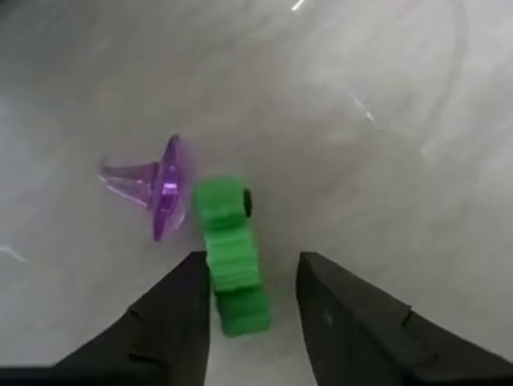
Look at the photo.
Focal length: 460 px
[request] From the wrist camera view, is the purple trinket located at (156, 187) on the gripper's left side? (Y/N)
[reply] Y.
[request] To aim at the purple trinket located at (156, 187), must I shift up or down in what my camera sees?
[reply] Up.
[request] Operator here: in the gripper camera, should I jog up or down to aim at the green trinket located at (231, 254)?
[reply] Up.
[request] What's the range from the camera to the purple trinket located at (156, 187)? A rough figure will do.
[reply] 10 cm.
